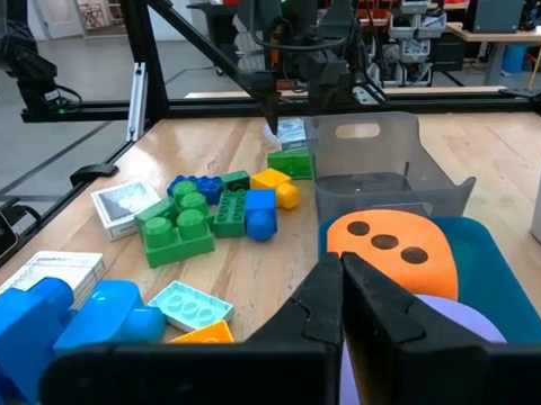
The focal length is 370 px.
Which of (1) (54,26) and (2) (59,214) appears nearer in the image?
(2) (59,214)

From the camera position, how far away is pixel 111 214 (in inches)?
16.03

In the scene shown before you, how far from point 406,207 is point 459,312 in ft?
0.41

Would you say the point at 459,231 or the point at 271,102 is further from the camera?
the point at 271,102

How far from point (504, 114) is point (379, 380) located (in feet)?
2.40

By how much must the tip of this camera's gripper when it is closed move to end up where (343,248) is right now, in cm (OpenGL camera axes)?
(2.6, -1.0, -12.2)

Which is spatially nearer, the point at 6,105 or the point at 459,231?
the point at 459,231

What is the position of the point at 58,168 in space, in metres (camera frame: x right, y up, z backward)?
(-1.407, 0.228, -2.543)

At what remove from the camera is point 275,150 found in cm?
57.4

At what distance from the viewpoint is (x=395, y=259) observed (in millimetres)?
217

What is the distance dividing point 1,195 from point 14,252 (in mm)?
2299

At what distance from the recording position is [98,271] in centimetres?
34.4

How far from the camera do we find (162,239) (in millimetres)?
352

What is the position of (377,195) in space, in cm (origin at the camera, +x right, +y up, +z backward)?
(8.5, 0.6, -28.5)

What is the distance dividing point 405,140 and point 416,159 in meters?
0.04

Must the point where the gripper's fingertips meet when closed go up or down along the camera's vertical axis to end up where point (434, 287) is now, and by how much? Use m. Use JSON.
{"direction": "down", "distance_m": 0.031}

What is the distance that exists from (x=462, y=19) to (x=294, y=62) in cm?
229.2

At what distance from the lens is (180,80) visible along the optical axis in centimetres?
372.9

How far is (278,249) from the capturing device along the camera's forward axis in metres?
0.36

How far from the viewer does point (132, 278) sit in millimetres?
347

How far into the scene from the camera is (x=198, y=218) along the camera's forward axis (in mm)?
361

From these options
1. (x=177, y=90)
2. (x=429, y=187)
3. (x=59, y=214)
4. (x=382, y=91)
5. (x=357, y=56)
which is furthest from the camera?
(x=177, y=90)

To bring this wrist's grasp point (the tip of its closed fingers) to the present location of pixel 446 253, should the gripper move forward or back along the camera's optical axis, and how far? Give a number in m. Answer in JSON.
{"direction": "forward", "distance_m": 0.110}

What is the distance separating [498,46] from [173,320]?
2.66 meters

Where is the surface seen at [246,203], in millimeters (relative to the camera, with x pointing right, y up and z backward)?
(-24, -1, -384)

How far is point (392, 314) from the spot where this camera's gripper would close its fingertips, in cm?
4.3

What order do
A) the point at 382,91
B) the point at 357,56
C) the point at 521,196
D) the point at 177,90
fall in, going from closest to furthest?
1. the point at 521,196
2. the point at 357,56
3. the point at 382,91
4. the point at 177,90
